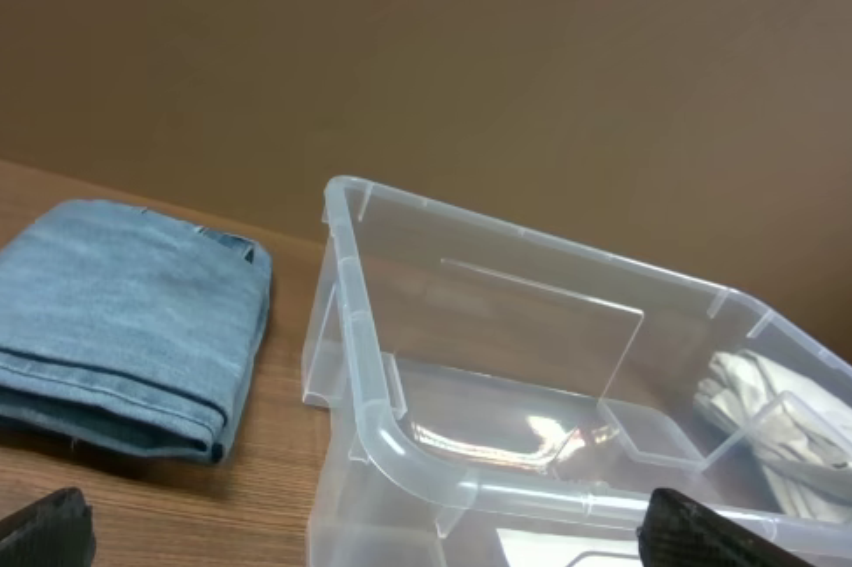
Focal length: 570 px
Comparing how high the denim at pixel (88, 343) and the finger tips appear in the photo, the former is higher.
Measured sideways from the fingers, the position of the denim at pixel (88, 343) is 150 mm left.
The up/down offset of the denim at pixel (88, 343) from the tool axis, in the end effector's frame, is 72 mm down.
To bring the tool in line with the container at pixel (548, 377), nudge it right.
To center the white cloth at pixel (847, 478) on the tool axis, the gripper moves 315 mm right and 188 mm down.
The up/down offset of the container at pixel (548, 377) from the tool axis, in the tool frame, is 197 mm down.
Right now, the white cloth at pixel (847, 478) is 426 mm from the gripper tips.
